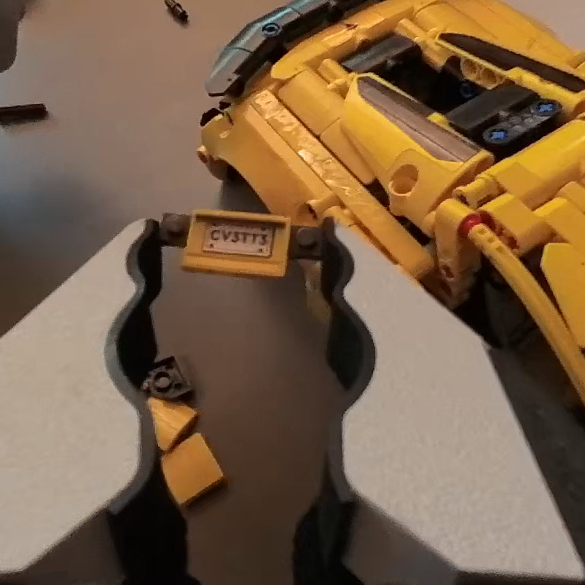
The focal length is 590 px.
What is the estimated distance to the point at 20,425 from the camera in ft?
0.25

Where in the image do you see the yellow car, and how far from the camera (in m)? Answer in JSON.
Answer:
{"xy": [572, 218], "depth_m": 0.140}

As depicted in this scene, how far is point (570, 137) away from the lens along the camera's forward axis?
0.500 ft

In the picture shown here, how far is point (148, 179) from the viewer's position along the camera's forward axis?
0.24 meters

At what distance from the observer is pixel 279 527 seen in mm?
173

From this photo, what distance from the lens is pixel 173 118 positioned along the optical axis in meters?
0.26

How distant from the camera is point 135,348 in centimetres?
10.1

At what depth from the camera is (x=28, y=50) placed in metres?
0.28

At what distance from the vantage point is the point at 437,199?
6.00 inches
